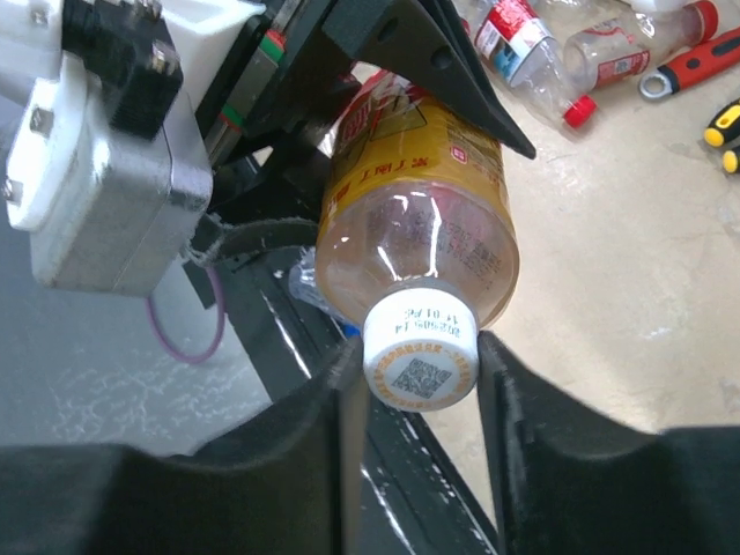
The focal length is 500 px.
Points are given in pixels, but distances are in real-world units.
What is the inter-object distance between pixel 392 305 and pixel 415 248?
0.071 ft

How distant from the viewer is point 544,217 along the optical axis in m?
0.51

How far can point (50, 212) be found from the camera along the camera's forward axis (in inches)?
4.50

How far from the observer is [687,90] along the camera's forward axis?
498mm

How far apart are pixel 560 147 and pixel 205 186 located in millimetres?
483

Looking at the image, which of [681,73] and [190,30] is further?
[681,73]

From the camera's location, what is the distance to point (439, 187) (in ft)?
0.48

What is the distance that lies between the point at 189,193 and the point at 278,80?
55mm

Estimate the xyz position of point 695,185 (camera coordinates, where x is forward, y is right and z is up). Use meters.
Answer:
(0.474, 0.326, 0.092)

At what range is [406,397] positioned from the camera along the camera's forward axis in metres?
0.13

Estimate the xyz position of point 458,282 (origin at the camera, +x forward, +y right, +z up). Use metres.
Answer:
(0.140, 0.025, -0.001)

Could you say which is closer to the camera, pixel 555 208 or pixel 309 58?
pixel 309 58

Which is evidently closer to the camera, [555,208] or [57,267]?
[57,267]

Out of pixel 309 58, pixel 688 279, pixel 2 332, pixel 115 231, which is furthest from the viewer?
pixel 2 332

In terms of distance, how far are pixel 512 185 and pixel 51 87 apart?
1.539ft

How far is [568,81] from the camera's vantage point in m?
0.50

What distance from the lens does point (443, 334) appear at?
0.390ft

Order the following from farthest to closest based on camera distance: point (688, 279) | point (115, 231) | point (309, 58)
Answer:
point (688, 279) > point (309, 58) > point (115, 231)

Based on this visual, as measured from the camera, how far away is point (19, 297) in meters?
0.66

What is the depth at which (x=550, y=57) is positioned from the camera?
497mm

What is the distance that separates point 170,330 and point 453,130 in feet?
1.65

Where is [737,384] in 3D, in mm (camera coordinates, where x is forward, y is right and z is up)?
(424, 335, -97)

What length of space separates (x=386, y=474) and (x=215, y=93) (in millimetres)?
419
